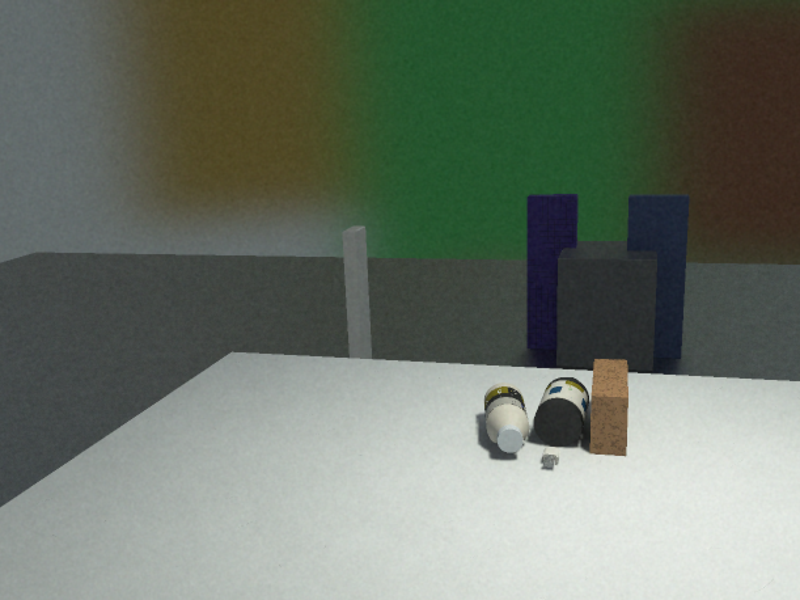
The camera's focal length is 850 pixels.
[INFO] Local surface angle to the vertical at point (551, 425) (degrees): 0°
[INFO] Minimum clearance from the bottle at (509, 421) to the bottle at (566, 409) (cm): 0.5cm
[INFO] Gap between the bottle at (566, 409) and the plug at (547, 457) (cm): 2.7cm
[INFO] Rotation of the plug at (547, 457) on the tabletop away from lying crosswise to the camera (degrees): 73°
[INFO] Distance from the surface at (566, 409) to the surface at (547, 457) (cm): 7.1cm
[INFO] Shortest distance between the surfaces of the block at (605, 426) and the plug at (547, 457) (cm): 3.8cm
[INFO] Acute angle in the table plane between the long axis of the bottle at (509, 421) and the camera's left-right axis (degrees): 87°
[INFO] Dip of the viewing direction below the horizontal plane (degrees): 14°
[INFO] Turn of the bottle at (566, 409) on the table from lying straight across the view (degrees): 73°
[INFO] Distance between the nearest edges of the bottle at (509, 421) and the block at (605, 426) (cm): 7.2cm
